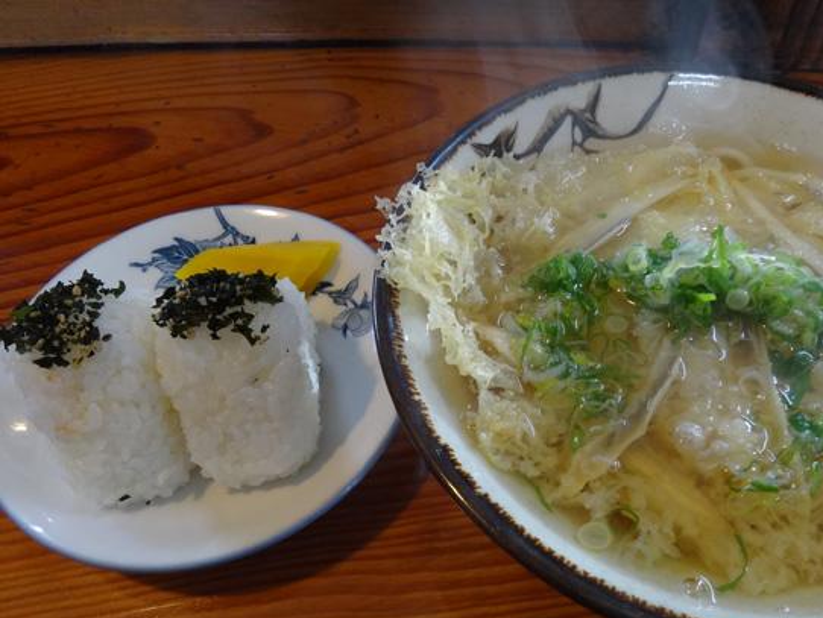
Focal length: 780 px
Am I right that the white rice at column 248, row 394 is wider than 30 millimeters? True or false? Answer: true
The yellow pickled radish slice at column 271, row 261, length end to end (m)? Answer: 0.057 meters
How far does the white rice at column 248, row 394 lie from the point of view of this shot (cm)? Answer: 22.6 centimeters
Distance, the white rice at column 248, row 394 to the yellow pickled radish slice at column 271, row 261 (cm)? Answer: 6.8 centimeters
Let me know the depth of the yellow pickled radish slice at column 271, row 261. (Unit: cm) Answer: 27.6 centimeters
